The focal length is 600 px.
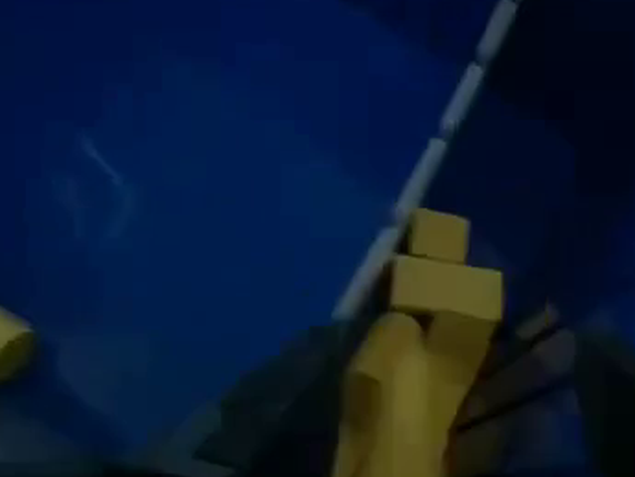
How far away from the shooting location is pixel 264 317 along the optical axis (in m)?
0.33

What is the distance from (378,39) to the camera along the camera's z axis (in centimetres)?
41.9

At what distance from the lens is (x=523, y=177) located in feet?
1.24

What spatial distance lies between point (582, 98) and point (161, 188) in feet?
0.85

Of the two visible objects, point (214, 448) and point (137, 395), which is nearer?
point (214, 448)

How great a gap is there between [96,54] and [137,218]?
0.12m

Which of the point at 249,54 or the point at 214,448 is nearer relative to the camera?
the point at 214,448

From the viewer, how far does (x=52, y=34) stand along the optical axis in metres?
0.39

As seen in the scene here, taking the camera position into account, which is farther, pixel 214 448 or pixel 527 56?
pixel 527 56

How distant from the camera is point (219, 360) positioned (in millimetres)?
316

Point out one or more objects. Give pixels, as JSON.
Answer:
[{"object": "long yellow plastic block", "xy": [394, 439]}]

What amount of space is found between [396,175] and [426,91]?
72 mm

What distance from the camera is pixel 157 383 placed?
30.7 cm

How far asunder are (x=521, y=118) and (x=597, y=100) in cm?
5.8

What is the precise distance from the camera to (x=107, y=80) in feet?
1.26

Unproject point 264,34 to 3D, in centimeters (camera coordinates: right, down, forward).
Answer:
(-3.4, -13.8, 41.4)

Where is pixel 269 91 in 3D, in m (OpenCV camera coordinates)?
(-0.029, -0.094, 0.393)

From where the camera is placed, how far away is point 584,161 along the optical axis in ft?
1.25
